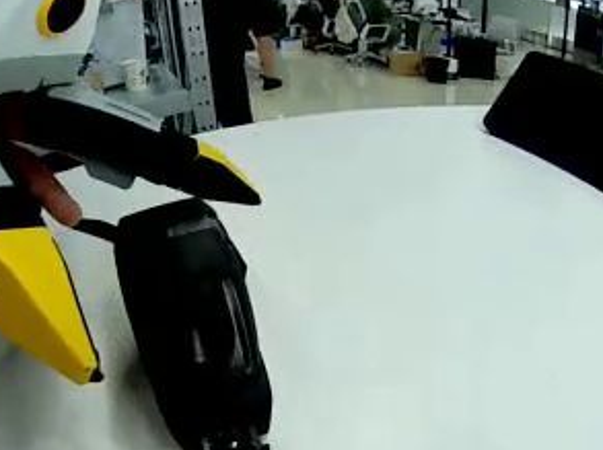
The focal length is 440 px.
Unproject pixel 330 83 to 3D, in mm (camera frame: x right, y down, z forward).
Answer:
(302, -1401, 4129)

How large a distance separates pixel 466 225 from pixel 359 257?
100 mm

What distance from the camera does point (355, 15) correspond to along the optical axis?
4906 millimetres

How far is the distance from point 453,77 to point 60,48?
491.2 centimetres

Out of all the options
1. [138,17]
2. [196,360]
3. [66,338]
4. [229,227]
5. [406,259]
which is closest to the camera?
[66,338]

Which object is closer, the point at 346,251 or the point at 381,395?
the point at 381,395

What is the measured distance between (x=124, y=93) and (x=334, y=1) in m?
4.744

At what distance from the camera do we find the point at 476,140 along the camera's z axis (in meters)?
0.502

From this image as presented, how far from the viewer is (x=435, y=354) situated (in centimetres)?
20.8

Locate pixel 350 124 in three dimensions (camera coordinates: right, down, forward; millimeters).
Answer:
(62, -126, 532)

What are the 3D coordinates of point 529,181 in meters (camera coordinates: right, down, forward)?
(0.231, -0.055, 0.403)

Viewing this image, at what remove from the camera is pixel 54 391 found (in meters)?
0.186

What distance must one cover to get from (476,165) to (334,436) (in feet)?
1.144

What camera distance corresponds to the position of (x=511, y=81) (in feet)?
1.701

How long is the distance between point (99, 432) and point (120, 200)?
0.250m

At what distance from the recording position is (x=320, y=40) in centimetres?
516.9

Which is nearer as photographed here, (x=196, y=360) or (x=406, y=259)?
(x=196, y=360)

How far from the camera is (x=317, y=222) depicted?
321 millimetres

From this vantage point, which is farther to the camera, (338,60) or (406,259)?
(338,60)

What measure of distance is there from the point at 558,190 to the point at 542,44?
18.945 feet

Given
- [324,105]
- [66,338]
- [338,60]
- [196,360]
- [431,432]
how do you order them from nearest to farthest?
[66,338] → [196,360] → [431,432] → [324,105] → [338,60]

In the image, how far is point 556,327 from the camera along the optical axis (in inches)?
8.80

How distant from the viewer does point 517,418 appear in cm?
17.1
